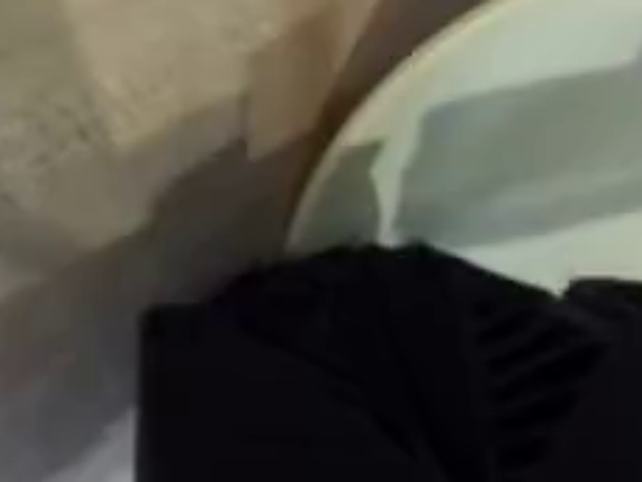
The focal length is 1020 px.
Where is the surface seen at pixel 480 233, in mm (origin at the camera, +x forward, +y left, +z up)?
(213, -31, 2)

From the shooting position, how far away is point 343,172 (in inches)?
7.65

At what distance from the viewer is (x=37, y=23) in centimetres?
12.2

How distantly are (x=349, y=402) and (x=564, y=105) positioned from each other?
83 mm

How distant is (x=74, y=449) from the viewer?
17.2 centimetres

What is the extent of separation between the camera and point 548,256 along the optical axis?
0.22m

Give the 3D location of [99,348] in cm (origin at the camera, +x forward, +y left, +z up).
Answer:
(16.5, 3.6, -1.8)

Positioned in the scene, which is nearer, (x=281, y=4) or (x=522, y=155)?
(x=281, y=4)

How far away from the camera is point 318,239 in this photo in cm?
19.6

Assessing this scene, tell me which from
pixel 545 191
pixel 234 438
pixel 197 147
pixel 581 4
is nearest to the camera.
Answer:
pixel 234 438

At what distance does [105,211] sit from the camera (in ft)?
0.49

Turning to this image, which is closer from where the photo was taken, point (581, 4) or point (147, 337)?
point (147, 337)

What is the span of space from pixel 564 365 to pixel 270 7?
0.237 feet

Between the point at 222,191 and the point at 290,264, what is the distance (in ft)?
0.07

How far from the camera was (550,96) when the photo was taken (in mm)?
202

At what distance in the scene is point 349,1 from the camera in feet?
0.60

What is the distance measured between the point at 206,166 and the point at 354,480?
5.7cm

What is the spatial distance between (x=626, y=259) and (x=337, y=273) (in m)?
0.08

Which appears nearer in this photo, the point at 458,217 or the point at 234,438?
the point at 234,438

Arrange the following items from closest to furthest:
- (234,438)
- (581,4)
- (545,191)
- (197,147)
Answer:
(234,438), (197,147), (581,4), (545,191)

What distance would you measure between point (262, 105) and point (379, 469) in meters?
0.07

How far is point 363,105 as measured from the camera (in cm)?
18.9

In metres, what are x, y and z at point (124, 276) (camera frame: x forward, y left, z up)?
(0.162, 0.031, -0.006)
